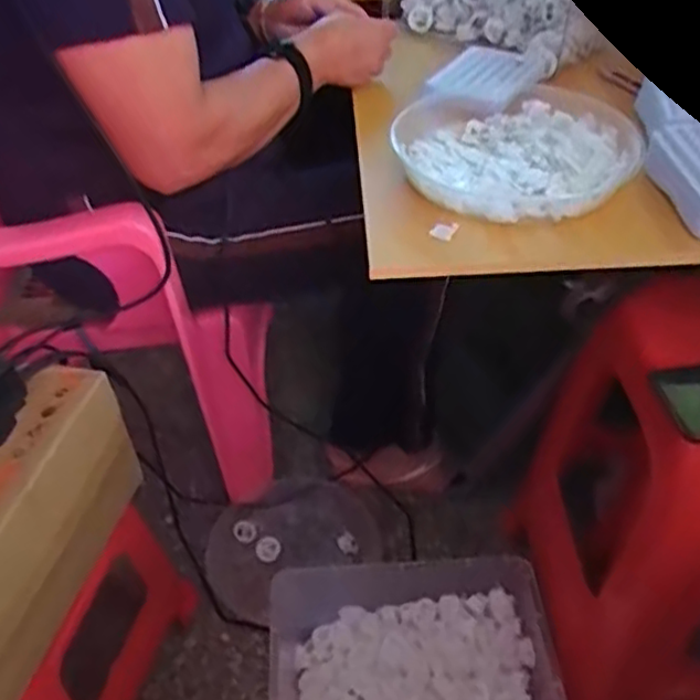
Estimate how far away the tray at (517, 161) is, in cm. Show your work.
Endpoints: (402, 166), (643, 139)
Real span ≈ 27.6 cm
Span in the image = sqrt((643 - 402)^2 + (166 - 139)^2) = 243 px
Focal length ≈ 730 px
Depth = focal length * real span / span in the image = 730 * 27.6 / 243 = 82.9 cm
